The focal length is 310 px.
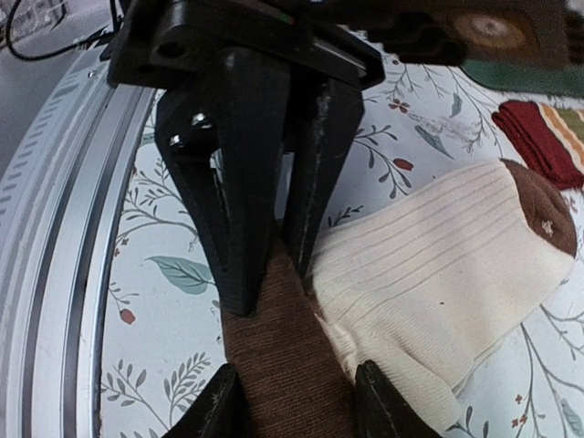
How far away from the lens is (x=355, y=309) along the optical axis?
0.103 meters

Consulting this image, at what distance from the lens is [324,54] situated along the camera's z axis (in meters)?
0.091

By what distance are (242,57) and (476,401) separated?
14.4 centimetres

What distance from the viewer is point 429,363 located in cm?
9.0

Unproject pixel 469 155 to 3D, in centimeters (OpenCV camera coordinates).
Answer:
(10.5, -3.7, 16.4)

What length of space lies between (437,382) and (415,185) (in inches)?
3.90

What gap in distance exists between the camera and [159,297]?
123 millimetres

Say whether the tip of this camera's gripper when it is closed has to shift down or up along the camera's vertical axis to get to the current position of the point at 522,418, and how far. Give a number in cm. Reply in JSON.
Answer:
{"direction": "down", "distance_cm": 3.2}

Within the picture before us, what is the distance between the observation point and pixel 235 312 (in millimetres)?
95

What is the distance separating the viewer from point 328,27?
0.095m

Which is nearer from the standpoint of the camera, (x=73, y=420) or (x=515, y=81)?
(x=73, y=420)

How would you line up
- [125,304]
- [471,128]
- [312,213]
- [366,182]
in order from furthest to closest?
[471,128] → [366,182] → [125,304] → [312,213]

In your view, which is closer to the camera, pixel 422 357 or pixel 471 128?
pixel 422 357

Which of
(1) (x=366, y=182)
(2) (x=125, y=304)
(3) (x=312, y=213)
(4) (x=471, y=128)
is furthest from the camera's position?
(4) (x=471, y=128)

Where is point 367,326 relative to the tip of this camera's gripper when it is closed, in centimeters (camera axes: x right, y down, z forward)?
(2.3, -1.6, 0.5)

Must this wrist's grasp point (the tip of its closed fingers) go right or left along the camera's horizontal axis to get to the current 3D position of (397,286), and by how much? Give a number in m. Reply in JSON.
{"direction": "right", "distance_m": 0.038}

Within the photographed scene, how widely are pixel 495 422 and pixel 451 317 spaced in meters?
0.051

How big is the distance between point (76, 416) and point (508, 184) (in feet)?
0.764

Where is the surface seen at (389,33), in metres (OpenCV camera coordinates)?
(0.022, -0.043, 0.061)

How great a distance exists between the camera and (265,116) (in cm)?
8.0

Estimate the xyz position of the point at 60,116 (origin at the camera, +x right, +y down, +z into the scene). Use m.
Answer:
(-0.197, -0.085, 0.203)

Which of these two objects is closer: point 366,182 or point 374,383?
point 374,383

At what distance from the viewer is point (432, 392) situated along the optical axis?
0.081 m

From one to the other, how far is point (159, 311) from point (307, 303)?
0.066 m

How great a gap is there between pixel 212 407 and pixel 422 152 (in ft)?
0.527

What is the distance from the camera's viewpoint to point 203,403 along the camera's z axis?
0.067 meters

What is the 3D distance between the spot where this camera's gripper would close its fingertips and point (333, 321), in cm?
2.3
